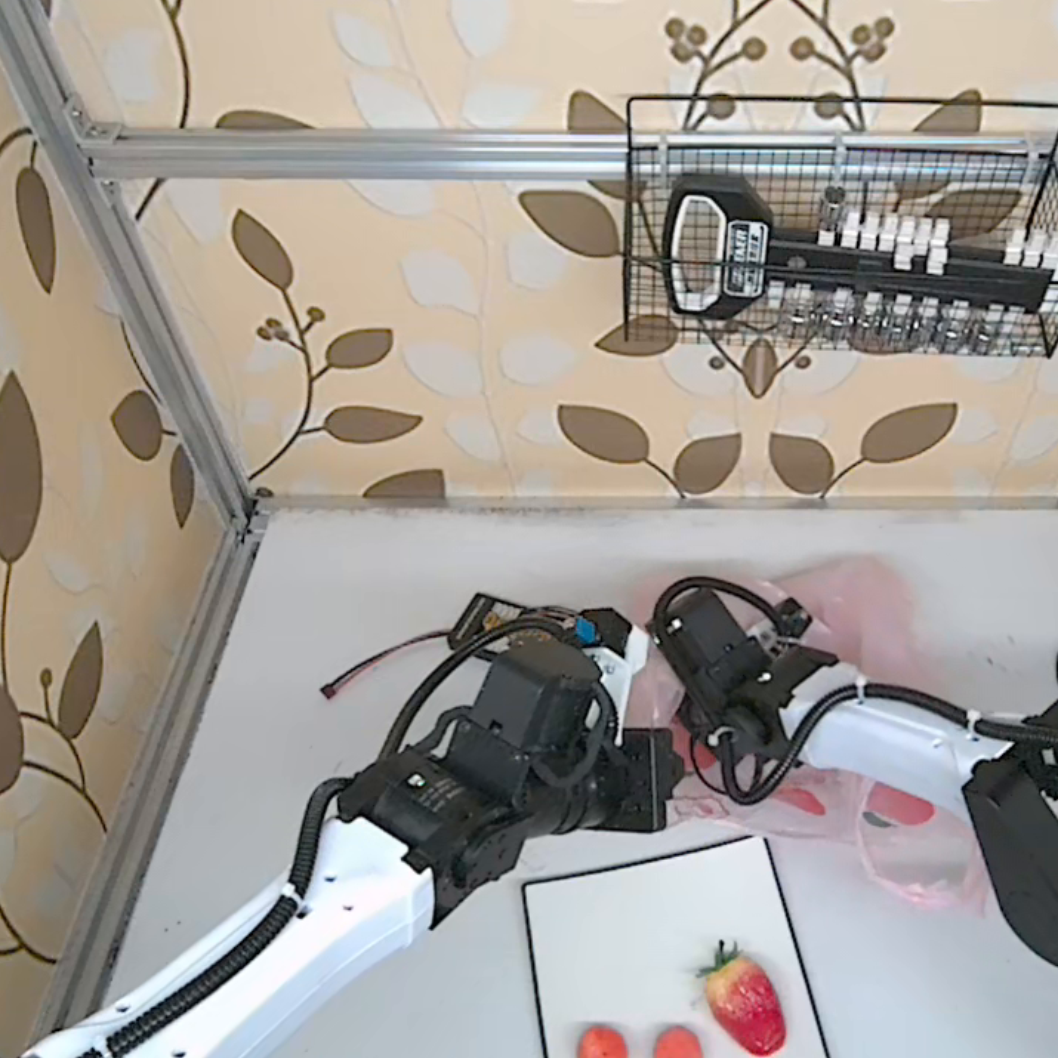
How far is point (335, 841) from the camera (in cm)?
54.3
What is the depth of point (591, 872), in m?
0.94
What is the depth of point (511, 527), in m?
1.23
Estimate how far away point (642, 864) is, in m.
0.94
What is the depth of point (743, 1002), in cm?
82.7
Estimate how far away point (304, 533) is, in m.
1.23
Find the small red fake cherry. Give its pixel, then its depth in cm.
(678, 1051), 81.5 cm
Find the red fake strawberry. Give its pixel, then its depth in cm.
(747, 1006), 82.8 cm
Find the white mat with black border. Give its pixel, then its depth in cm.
(601, 932), 118.5 cm
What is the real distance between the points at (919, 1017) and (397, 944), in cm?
48.6
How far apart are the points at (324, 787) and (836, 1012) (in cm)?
49.0
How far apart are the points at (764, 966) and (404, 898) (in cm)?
42.5
